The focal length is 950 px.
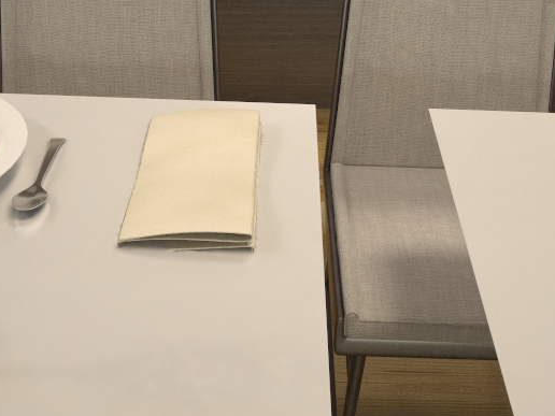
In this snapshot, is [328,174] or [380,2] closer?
[380,2]

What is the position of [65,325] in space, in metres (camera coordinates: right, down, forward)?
(-0.20, 0.11, 0.90)

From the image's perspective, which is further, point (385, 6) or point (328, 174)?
point (328, 174)

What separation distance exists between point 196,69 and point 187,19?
3.6 inches

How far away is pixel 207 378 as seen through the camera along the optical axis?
849mm

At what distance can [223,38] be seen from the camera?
2.78 m

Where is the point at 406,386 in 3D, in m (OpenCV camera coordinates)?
(0.25, 0.35, 1.93)

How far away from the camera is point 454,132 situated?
4.04 feet

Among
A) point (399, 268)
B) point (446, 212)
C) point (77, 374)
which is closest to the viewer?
point (77, 374)

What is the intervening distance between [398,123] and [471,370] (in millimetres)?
579

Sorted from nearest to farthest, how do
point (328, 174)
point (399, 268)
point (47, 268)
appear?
point (47, 268) → point (399, 268) → point (328, 174)

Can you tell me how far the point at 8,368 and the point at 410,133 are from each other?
3.33 ft

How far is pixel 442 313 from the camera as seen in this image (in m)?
1.37

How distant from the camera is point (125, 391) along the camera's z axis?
83 cm

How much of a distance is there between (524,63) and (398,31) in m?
0.23

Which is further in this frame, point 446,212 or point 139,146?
point 446,212

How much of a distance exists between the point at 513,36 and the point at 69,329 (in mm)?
1028

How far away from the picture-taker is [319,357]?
876 mm

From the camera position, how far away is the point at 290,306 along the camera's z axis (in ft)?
3.06

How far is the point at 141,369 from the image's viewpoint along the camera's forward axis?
0.86m

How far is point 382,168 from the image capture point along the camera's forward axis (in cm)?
174

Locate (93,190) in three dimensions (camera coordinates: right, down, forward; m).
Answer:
(-0.21, -0.02, 1.09)

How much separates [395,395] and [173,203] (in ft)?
3.31
